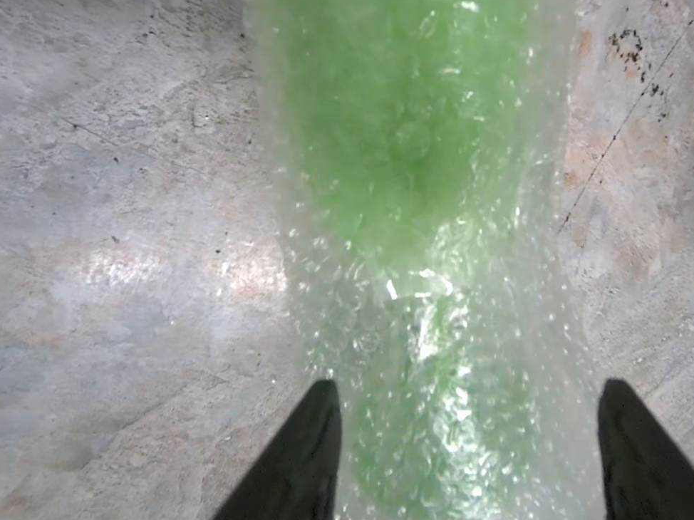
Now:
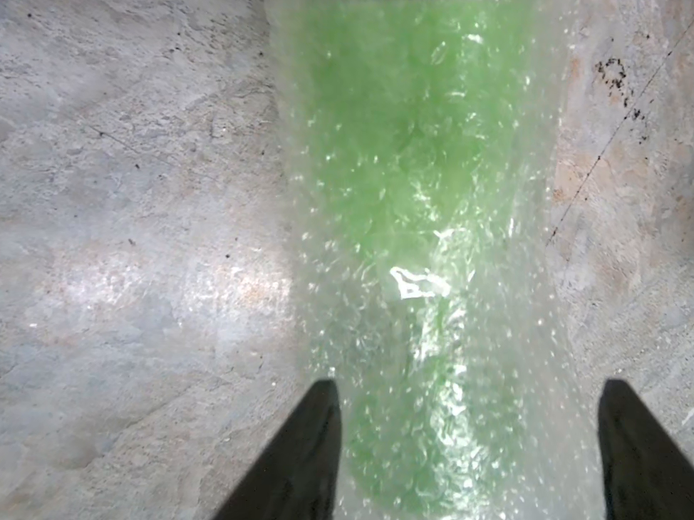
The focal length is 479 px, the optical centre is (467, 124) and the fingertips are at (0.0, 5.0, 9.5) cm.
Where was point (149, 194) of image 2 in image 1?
[131, 189]
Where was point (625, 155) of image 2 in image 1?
[643, 134]
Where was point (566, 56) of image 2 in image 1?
[574, 25]
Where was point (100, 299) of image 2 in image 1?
[85, 299]
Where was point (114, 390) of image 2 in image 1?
[107, 391]
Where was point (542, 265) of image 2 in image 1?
[553, 254]
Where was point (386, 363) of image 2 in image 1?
[385, 365]
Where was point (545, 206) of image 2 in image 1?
[555, 191]
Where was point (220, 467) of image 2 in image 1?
[222, 466]
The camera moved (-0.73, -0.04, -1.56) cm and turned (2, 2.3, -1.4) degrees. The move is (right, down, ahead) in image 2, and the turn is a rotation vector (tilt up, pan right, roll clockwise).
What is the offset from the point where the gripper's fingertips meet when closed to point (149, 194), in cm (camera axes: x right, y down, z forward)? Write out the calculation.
Match in image 1: (131, 189)
Lens distortion: small
With the camera's turn undone = (131, 189) rotated by (-2, -2.3, 1.4) degrees = (98, 200)
Shift in x = 98 - 149 = -51 px
Pixels from centre = 98 - 467 = -369 px
Depth = (focal length * move right - pixels from centre * move ahead) / shift = (479 * (-0.73) - (-369) * (-1.56)) / (-51) = (-349.67 - 575.64) / (-51) = -925.31 / (-51) = 18.1 cm
Right of the camera: about -11.9 cm
Down from the camera: about 2.5 cm
Offset = (right, down, depth) - fingertips = (-11.9, 2.5, 18.1) - (0.0, 5.0, 9.5) = (-11.9, -2.5, 8.6) cm
Would closing now pinch that exact spot? no
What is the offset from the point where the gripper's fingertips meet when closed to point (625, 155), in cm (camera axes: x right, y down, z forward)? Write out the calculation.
Match in image 1: (643, 134)
Lens distortion: small
With the camera's turn undone = (643, 134) rotated by (-2, -2.3, 1.4) degrees = (621, 155)
Shift in x = 621 - 625 = -4 px, too small to triangulate
Depth by eye: about 26.9 cm
Right of the camera = (x - centre x) * depth / focal length = (625 - 467) * 26.9 / 479 = 8.9 cm
Down from the camera = (y - centre y) * depth / focal length = (155 - 124) * 26.9 / 479 = 1.7 cm
Offset = (right, down, depth) - fingertips = (8.9, 1.7, 26.9) - (0.0, 5.0, 9.5) = (8.9, -3.3, 17.4) cm
Would closing now pinch that exact spot? no
